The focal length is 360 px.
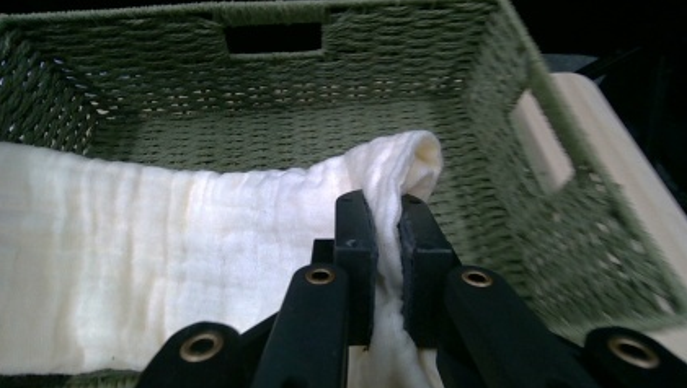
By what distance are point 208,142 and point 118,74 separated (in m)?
0.092

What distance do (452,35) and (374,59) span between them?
0.071 metres

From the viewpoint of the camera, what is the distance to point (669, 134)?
0.967 metres

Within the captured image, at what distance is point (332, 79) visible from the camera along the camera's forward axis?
0.340m

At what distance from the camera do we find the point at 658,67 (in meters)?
0.980

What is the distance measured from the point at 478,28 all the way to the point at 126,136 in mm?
342

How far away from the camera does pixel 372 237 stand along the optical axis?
0.270 ft

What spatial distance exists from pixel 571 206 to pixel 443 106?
0.614ft

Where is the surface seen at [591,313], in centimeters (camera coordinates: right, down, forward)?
(14.7, 7.1, 20.9)

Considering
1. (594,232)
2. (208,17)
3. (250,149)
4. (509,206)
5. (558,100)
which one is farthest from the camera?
(250,149)

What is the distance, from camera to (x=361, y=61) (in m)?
0.327

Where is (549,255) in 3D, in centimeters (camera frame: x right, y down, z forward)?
(14.2, 4.2, 24.4)

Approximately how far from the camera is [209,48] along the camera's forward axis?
0.294 meters

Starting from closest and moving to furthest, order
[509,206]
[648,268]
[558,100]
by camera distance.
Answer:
[648,268]
[558,100]
[509,206]

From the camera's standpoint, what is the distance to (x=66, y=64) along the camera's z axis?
0.288 m

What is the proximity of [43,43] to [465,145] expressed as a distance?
366mm

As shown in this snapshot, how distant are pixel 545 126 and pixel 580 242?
190 mm

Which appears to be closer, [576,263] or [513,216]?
[576,263]

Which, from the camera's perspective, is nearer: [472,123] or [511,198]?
[511,198]

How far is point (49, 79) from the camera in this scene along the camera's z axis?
0.285m

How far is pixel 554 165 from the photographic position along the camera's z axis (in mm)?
334

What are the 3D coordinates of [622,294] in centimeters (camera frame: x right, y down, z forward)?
(14.7, 5.3, 18.6)

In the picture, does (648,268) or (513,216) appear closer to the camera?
(648,268)
